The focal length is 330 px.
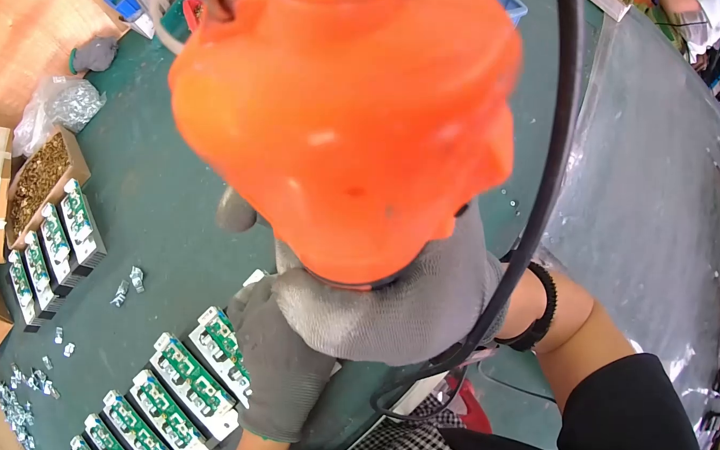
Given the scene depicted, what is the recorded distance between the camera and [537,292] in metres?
0.190

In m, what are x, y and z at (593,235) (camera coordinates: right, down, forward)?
(0.317, 0.012, 0.361)

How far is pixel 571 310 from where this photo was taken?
214 millimetres

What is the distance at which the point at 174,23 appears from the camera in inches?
17.22

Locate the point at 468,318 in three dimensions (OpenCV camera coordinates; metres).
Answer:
(0.043, 0.035, 0.118)

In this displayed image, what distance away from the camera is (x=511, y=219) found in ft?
1.193

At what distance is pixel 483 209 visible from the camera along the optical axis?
13.94 inches

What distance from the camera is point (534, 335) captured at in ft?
0.665

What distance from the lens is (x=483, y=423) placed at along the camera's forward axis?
27.50 inches

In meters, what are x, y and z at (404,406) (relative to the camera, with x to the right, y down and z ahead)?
(0.064, 0.221, 0.363)

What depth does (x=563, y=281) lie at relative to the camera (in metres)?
0.213

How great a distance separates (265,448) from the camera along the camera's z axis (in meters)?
0.210
